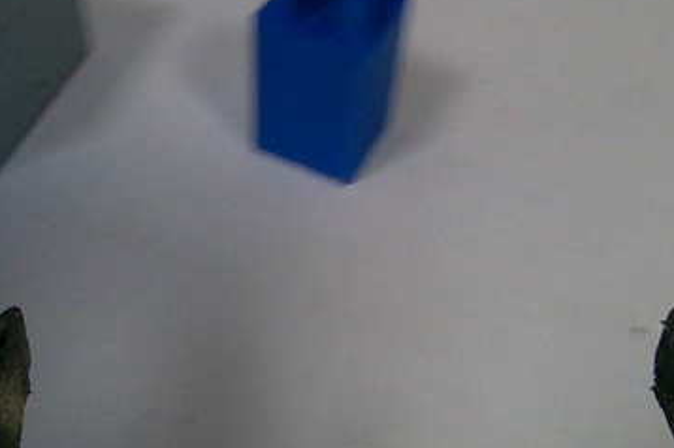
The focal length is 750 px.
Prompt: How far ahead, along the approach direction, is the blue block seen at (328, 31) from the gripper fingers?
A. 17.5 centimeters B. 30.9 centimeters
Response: A

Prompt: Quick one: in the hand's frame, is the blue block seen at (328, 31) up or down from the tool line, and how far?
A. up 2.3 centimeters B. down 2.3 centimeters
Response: B

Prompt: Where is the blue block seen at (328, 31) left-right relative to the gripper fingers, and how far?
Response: Right 1.3 centimeters

